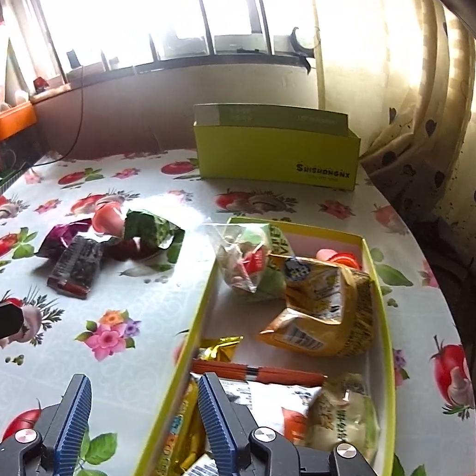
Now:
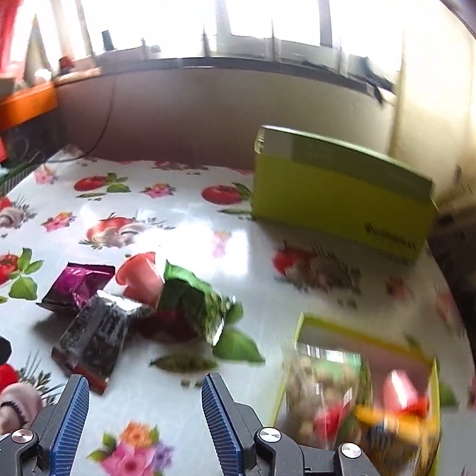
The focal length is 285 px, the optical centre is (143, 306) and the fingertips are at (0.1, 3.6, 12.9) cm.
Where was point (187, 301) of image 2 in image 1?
[142, 226]
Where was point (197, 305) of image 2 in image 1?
[149, 226]
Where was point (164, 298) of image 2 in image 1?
[127, 230]
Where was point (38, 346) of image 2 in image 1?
[36, 281]
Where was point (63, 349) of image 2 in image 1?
[55, 276]
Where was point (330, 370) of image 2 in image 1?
[249, 240]
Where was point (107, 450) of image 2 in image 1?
[91, 332]
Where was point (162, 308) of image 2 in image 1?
[127, 238]
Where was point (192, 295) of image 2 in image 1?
[145, 220]
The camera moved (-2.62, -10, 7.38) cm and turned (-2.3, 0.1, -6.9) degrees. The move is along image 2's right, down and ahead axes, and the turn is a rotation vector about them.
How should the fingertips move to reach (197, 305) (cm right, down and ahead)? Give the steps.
In image 1: (149, 226)
Lens distortion: small
With the camera's turn undone = (149, 226) rotated by (2.3, -0.1, 6.9) degrees = (159, 215)
Disparity in y = 215 - 305 = -90 px
Pixels from centre = 215 - 306 = -91 px
Depth = (focal length * move down - pixels from centre * move ahead) / disparity = (285 * (-10) - (-91) * 7.38) / (-90) = (-2850 - (-671.58)) / (-90) = -2178.42 / (-90) = 24.2 cm
Right of the camera = (x - centre x) * depth / focal length = (197 - 143) * 24.2 / 285 = 4.6 cm
Down from the camera = (y - centre y) * depth / focal length = (305 - 306) * 24.2 / 285 = -0.1 cm
From the fingertips = (right, down, depth) - fingertips = (4.6, -0.1, 24.2) - (0.1, 3.6, 12.9) = (4.5, -3.7, 11.3) cm
Is that point where the fingertips would close? no
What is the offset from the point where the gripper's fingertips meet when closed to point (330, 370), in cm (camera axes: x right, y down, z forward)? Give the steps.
In image 1: (249, 240)
Lens distortion: too large to triangulate
Estimated depth: about 15.1 cm
Right of the camera: about 12.0 cm
Down from the camera: about 4.1 cm
From the fingertips = (right, down, depth) - fingertips = (12.0, 4.1, 15.1) - (0.1, 3.6, 12.9) = (11.9, 0.5, 2.2) cm
Is that point where the fingertips would close? no
